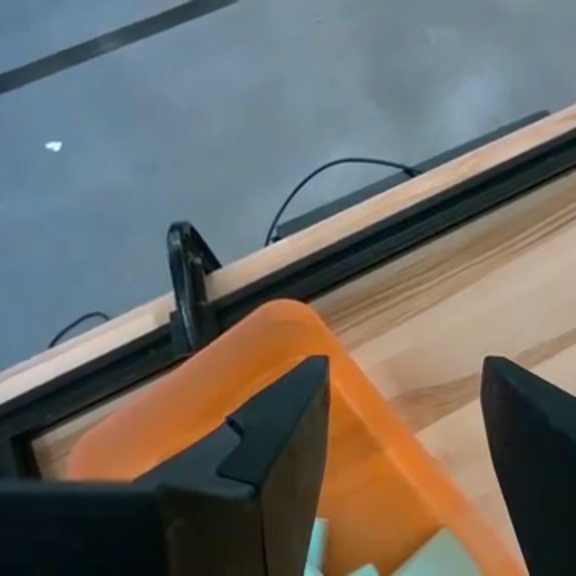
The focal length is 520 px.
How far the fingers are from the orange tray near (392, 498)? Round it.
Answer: 19 centimeters.
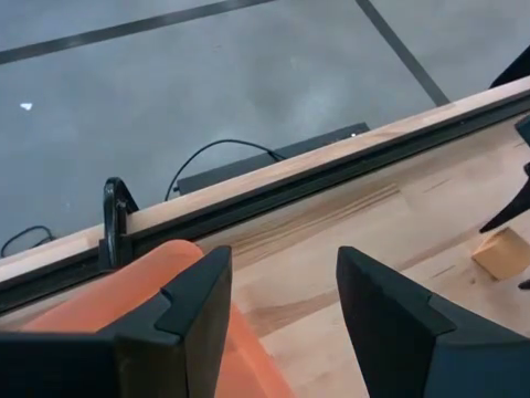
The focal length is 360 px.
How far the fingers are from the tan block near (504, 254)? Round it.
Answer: 28 centimeters.
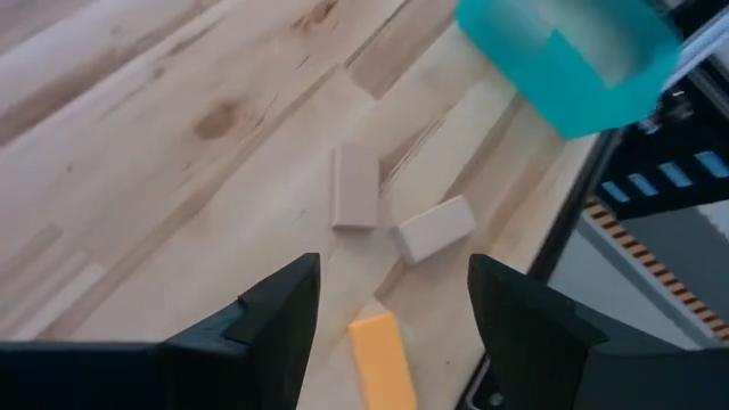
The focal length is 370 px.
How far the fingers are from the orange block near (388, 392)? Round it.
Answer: 15 centimeters.
